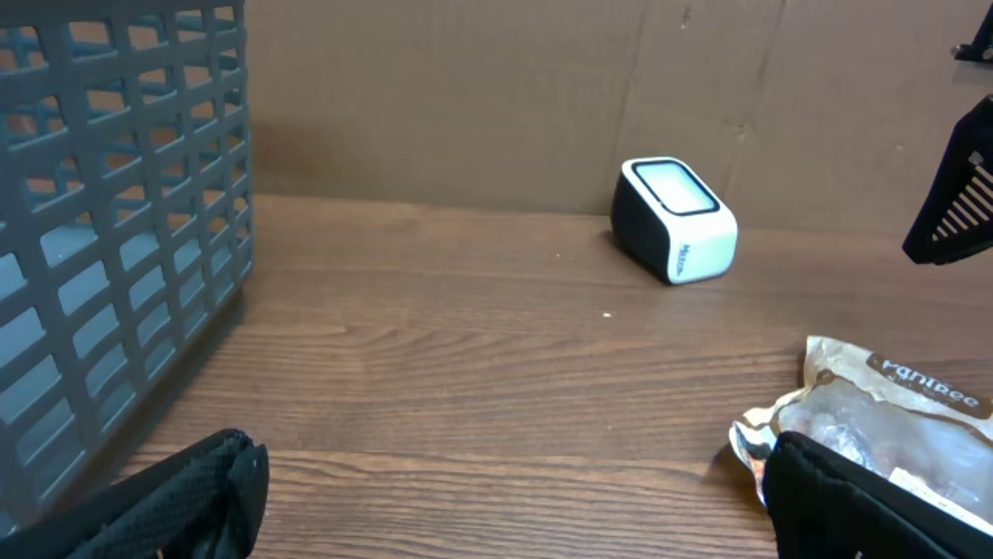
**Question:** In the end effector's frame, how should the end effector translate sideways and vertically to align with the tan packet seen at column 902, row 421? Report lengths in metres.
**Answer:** right: 0.252 metres / down: 0.143 metres

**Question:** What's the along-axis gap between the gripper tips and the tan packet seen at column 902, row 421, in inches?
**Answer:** 6.7 inches

